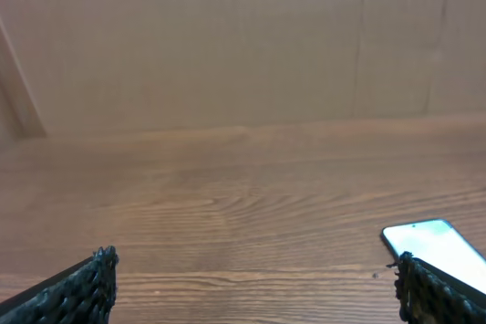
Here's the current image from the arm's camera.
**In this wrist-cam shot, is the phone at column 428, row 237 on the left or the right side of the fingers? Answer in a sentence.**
To line up with the phone at column 428, row 237, the gripper must shift right.

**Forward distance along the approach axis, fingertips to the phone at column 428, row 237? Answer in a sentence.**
Looking down the gripper's axis, the fingertips are behind the phone at column 428, row 237 by 17.3cm.

